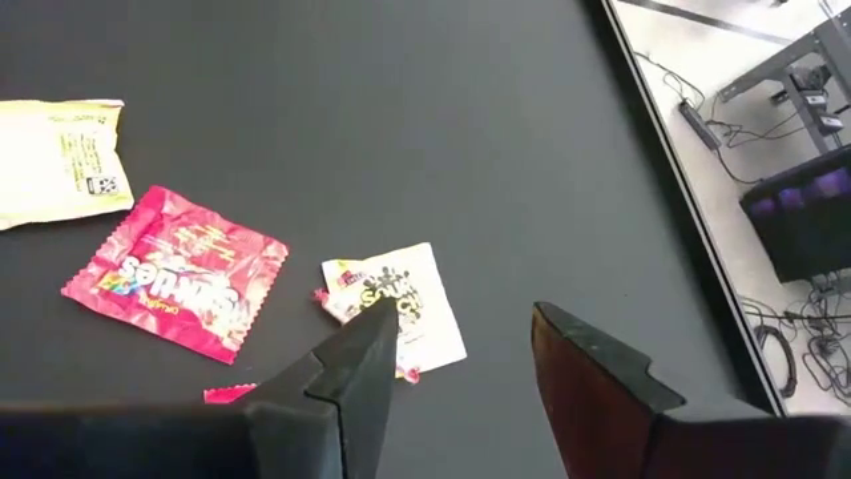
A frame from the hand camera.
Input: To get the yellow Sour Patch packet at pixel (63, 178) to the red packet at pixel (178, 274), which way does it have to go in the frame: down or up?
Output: Down.
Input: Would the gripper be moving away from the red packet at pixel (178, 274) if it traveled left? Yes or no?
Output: No.
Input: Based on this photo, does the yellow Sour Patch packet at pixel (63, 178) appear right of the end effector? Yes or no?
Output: No.
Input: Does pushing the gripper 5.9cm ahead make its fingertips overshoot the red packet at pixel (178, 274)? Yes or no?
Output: No.
